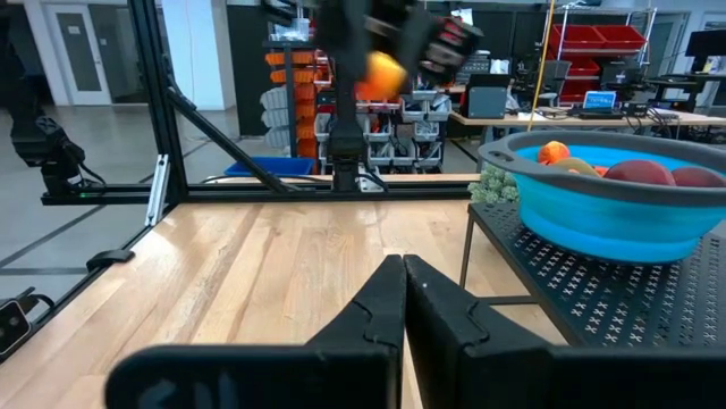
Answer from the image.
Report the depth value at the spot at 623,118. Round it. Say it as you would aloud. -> two hundred forty-six centimetres
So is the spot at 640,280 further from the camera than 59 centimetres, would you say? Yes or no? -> no
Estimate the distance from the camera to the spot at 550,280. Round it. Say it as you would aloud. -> twenty-nine centimetres
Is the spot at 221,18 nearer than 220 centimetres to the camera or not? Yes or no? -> no
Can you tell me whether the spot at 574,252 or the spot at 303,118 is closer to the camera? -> the spot at 574,252
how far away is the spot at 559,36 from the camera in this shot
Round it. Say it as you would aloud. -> four hundred twenty-six centimetres
